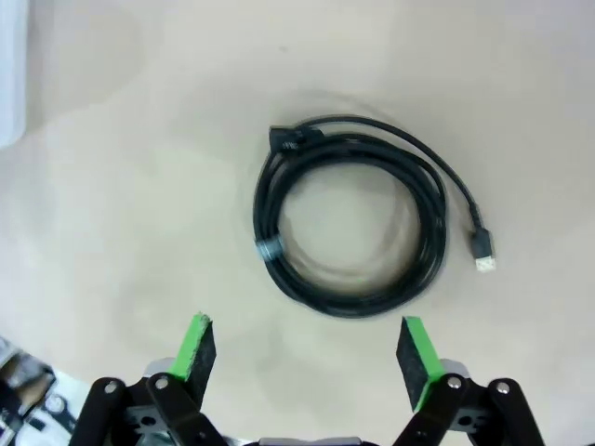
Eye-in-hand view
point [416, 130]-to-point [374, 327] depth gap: 63 millimetres
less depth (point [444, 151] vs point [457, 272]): point [444, 151]
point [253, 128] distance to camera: 208 millimetres
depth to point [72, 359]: 368 millimetres
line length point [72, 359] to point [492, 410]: 493 millimetres
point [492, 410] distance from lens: 79 millimetres
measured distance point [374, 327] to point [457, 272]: 79 millimetres
